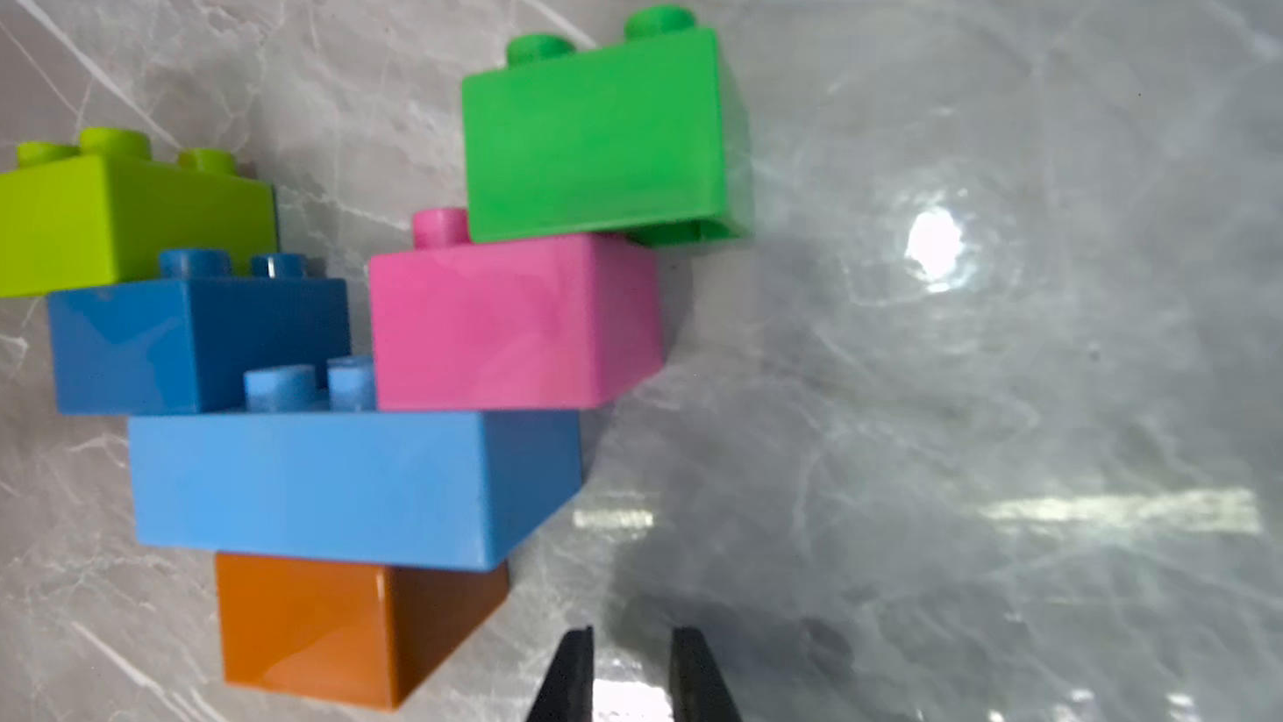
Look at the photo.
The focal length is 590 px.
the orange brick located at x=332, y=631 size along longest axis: 3.6 cm.
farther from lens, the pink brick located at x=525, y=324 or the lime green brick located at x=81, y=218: The lime green brick.
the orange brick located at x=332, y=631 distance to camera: 8.3 cm.
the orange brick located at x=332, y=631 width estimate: 1.8 cm.
